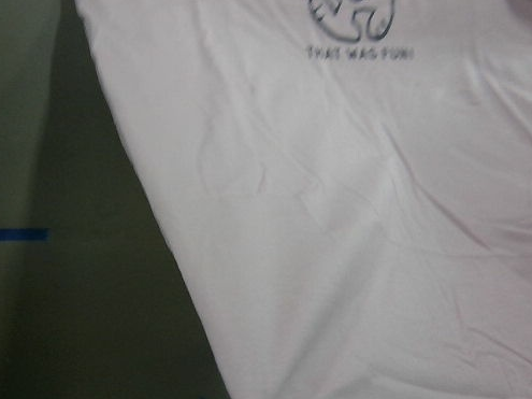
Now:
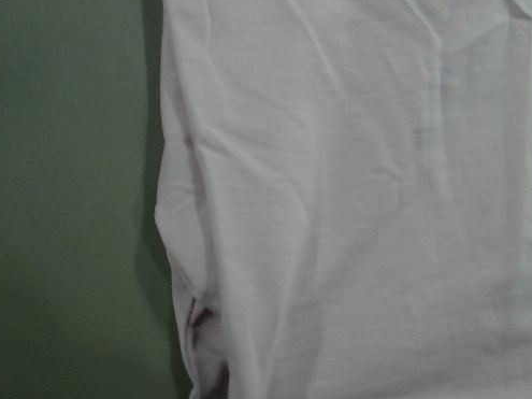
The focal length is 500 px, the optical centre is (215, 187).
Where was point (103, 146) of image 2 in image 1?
out of view
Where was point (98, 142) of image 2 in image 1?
out of view
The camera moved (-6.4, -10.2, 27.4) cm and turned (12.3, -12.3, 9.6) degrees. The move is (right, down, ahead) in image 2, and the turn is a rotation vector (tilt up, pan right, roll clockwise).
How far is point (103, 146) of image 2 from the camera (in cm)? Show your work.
Match in image 1: out of view, so can't triangulate
Estimated depth ≈ 19.1 cm
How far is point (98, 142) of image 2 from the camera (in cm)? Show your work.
Match in image 1: out of view, so can't triangulate
Estimated depth ≈ 19.1 cm
